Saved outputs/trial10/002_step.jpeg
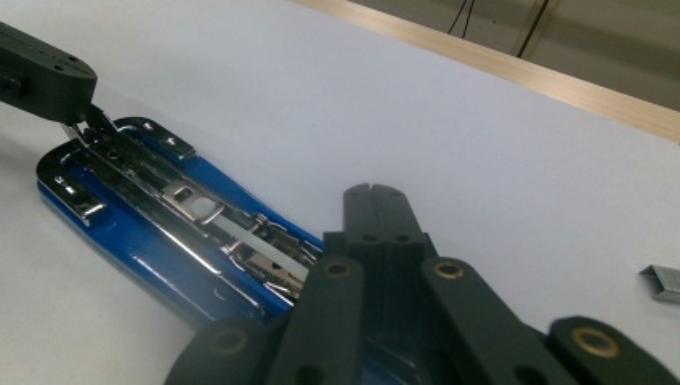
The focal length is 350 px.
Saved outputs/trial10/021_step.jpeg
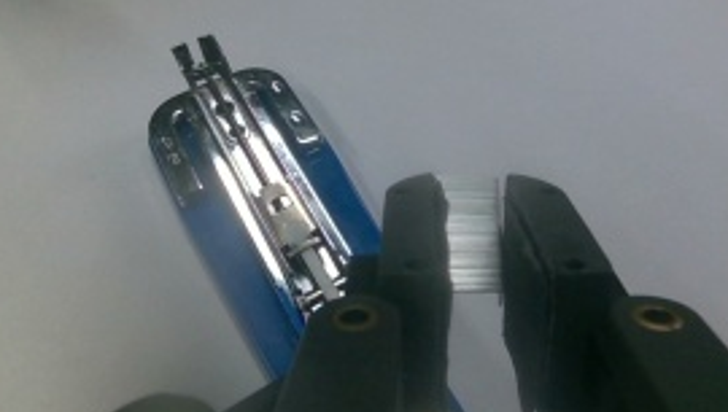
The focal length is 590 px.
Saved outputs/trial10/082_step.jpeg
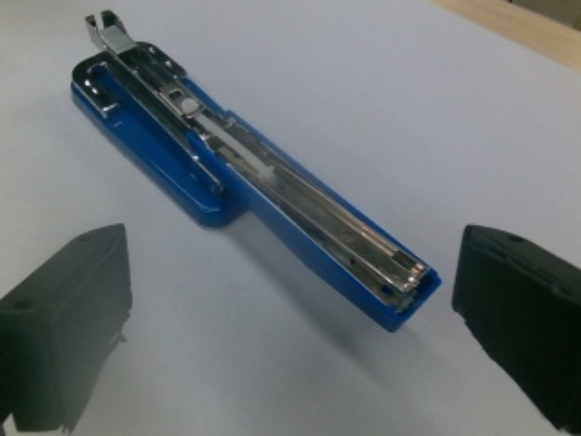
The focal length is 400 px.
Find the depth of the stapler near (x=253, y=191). 154 mm
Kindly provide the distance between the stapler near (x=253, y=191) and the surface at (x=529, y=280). 99 mm
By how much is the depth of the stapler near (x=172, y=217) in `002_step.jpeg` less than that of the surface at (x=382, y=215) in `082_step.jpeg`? 67 mm
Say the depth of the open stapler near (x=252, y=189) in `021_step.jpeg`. 182 mm
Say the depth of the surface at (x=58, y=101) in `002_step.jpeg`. 134 mm
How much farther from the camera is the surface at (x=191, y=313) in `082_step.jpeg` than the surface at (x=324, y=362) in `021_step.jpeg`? 91 mm
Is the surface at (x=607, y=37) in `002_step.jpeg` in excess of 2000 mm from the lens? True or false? false
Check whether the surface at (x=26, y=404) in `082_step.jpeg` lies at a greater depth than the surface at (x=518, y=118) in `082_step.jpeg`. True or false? false
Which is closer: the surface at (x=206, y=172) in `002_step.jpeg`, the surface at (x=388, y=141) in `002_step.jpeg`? the surface at (x=206, y=172) in `002_step.jpeg`
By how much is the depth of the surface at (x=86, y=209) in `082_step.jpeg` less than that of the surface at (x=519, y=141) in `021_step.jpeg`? 46 mm
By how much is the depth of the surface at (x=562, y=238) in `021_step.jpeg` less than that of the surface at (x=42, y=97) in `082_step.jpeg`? 135 mm
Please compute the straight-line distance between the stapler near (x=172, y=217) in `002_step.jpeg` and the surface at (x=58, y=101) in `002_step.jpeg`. 67 mm
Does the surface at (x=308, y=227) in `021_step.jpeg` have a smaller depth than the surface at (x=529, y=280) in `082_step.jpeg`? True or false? false
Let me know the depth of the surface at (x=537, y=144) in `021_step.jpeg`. 221 mm
